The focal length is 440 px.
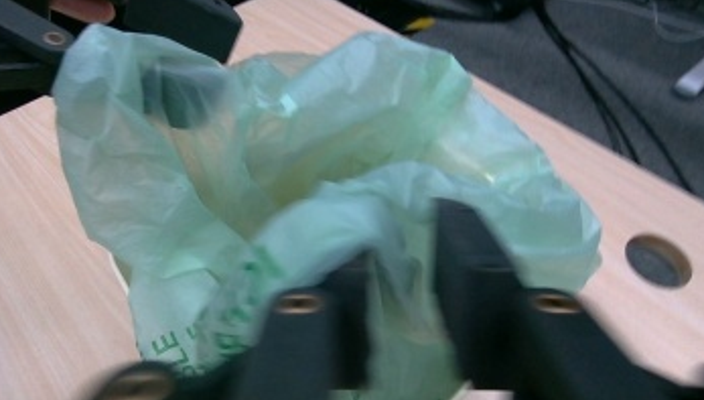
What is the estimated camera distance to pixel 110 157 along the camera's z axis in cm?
13.6

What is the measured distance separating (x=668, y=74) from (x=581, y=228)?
5.595 ft

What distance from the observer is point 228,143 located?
17.3 centimetres

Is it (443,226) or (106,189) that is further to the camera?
(106,189)

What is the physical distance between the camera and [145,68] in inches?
5.08

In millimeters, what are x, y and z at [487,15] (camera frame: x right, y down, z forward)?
(522, -708, 1677)

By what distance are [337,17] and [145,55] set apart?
1.559 feet

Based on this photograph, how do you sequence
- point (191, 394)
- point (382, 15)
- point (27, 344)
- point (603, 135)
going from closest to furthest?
point (191, 394)
point (27, 344)
point (603, 135)
point (382, 15)

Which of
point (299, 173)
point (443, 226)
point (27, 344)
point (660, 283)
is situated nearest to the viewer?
point (443, 226)

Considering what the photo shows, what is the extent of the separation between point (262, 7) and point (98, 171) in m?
0.51

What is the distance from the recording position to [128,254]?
151 mm

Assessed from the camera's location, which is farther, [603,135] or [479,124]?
[603,135]

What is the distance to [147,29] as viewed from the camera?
0.17 metres

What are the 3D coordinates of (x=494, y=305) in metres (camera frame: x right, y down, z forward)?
(0.026, 0.019, 0.079)

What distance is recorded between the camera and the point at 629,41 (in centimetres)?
158.9

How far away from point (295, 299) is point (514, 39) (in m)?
1.76

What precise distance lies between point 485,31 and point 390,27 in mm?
358

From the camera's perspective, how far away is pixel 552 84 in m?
1.46

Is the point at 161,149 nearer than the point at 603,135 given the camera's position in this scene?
Yes

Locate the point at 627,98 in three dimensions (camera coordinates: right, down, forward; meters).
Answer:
(0.900, -0.331, 1.405)

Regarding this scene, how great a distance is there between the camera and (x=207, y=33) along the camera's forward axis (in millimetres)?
171

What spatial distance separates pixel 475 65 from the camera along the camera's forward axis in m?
1.52

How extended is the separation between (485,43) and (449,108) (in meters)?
1.56
